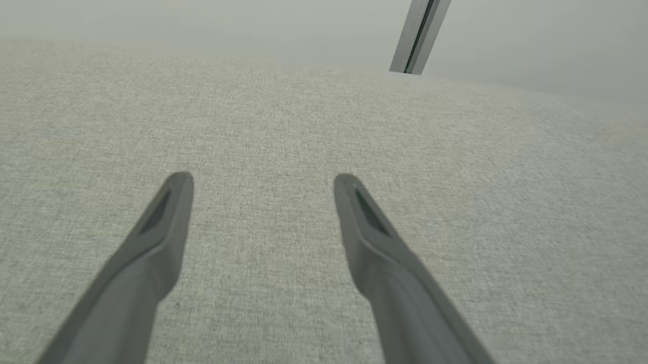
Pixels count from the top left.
> Which is the more faraway one, the surface at (x=171, y=272) or the surface at (x=103, y=361)?
surface at (x=171, y=272)
> In this picture, how far from the camera is the surface at (x=336, y=92) in centimeters? Just the number.
33.9
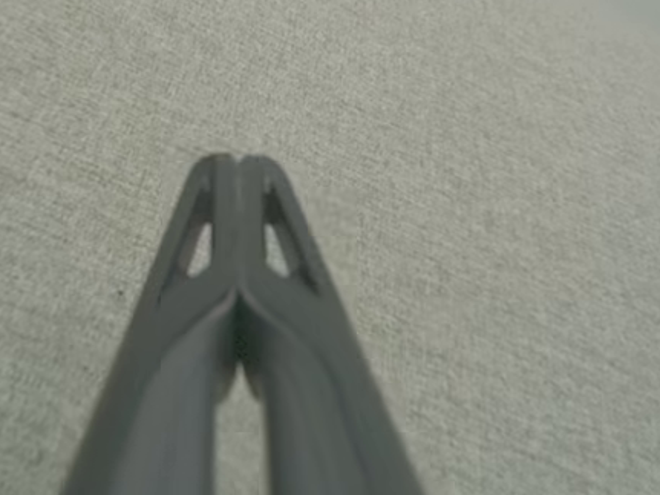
> Which is the more faraway one, the surface at (x=144, y=172) or the surface at (x=602, y=377)?
surface at (x=602, y=377)
> In this picture, how far from the camera is the surface at (x=480, y=88) in centimeters? Just the number.
26.8
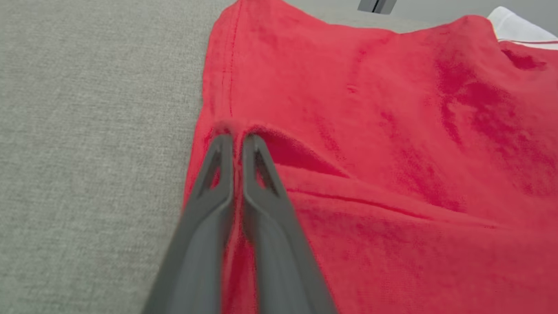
> Which is the more faraway one, the surface at (x=127, y=213) or the surface at (x=523, y=157)?
surface at (x=523, y=157)
> In this picture, how far from the camera is the surface at (x=486, y=152) in centimeters? Just the number.
18.5
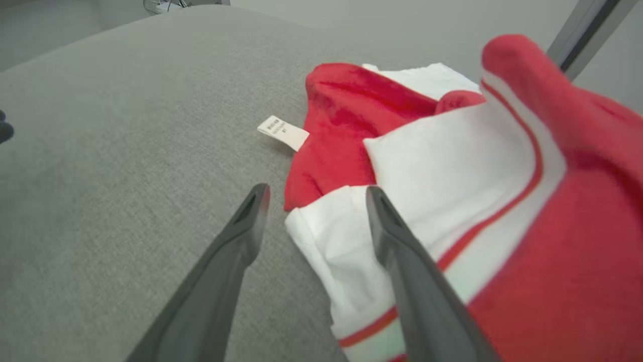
> Which is the more faraway one, the surface at (x=180, y=23) or the surface at (x=316, y=303)?
surface at (x=180, y=23)
> In this picture, how far from the camera is the surface at (x=319, y=349) in centimeters? Just the number.
10.9
